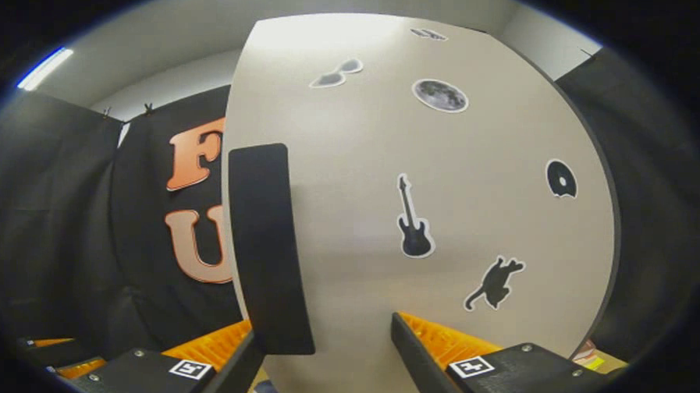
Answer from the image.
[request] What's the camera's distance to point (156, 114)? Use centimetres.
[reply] Somewhere near 82.0 centimetres.
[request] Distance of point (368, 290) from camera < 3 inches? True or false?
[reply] False
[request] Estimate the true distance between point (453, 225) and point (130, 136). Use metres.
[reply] Estimated: 1.244 metres.
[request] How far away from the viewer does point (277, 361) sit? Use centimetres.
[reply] 13.5 centimetres.
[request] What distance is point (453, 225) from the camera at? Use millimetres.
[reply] The camera is 175 millimetres from point (453, 225).
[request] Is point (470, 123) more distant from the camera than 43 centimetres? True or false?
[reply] False
